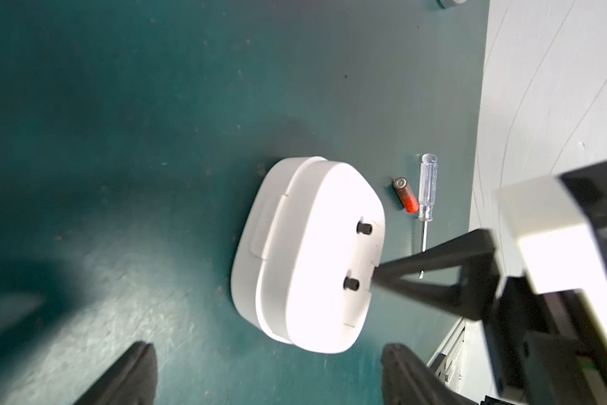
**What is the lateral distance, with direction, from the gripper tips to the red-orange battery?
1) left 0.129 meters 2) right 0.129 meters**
2)

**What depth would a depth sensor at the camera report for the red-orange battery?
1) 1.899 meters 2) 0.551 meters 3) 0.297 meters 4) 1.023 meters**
3)

